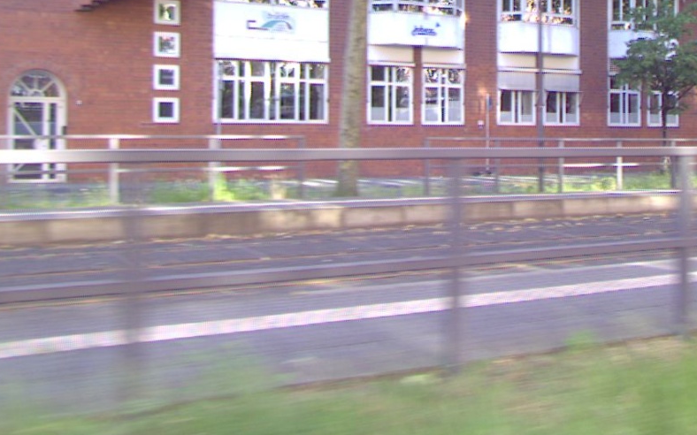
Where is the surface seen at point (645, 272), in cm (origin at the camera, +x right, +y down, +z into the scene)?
(222, 40, 638)

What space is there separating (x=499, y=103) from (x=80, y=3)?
1728cm

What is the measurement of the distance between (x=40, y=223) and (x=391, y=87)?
839 inches

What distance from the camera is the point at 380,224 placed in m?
12.8

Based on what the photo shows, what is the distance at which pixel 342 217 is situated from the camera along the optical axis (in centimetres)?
1307

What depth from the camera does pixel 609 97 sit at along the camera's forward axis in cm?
4173

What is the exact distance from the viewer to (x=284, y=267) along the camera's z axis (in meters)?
9.05

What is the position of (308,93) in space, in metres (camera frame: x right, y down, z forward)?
(-1.42, -4.35, 31.75)

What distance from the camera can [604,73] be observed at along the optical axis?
35251 millimetres

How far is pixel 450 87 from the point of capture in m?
33.9

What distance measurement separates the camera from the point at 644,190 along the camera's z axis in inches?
607

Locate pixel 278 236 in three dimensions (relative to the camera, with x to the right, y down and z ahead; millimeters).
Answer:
(-861, 222, 11307)

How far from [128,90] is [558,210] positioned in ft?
57.2

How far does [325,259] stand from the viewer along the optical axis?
9.46 m

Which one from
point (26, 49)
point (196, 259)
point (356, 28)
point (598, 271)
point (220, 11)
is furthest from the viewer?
point (220, 11)

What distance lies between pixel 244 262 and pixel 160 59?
20.2 m

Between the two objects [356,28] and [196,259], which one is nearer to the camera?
[196,259]

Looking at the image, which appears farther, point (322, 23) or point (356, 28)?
point (322, 23)

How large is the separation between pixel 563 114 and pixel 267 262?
27.5 m

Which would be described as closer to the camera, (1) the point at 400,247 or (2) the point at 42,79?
(1) the point at 400,247

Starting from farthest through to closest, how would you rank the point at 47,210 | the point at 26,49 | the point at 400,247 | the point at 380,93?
1. the point at 380,93
2. the point at 26,49
3. the point at 47,210
4. the point at 400,247

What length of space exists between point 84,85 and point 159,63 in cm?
269

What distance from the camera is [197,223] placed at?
12.3 metres
